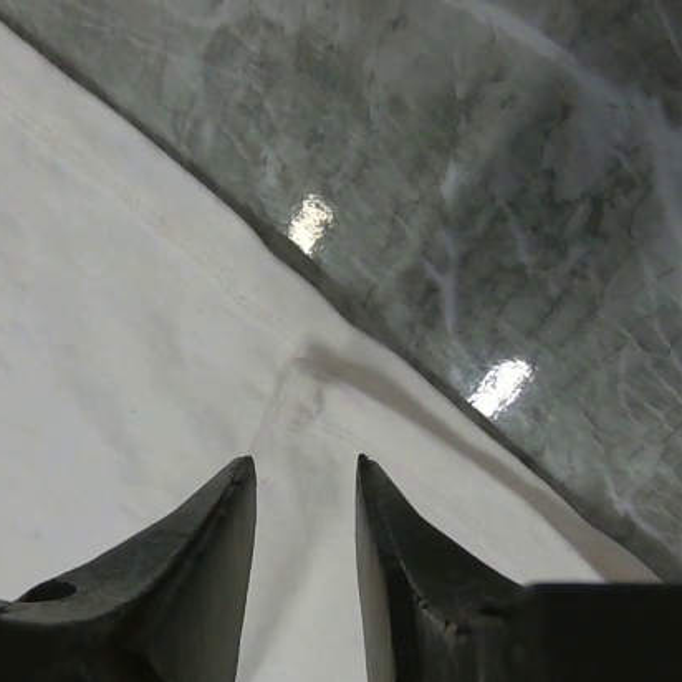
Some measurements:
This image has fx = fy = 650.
- the cloth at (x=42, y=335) lateral side vs the fingertips: Left.
- measured depth of the cloth: 0.21 meters.
